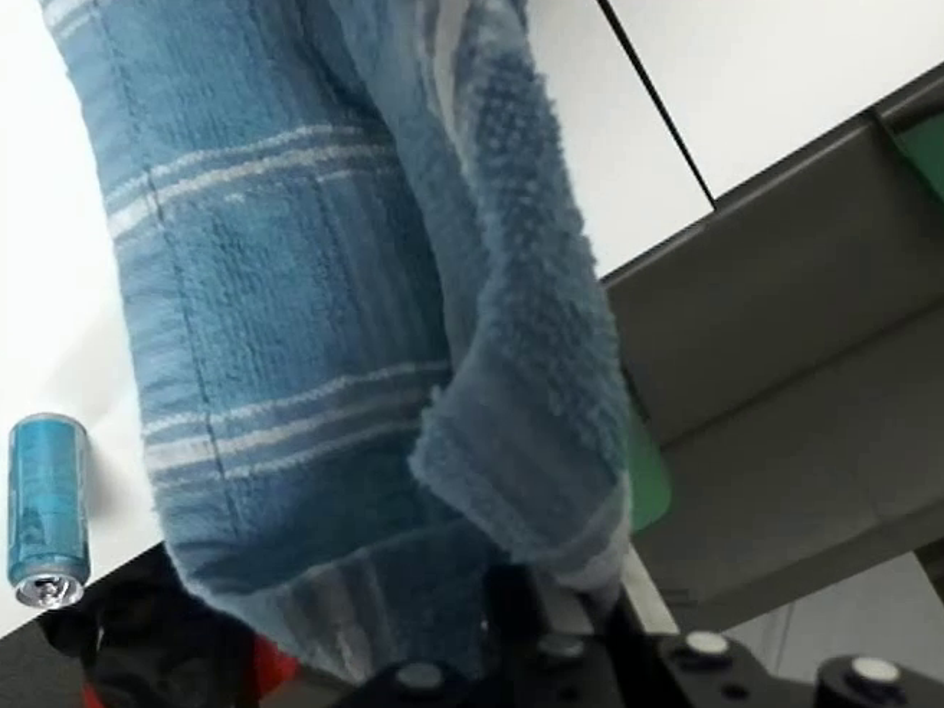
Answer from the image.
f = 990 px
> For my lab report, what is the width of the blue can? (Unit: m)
0.062 m
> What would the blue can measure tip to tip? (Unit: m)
0.174 m
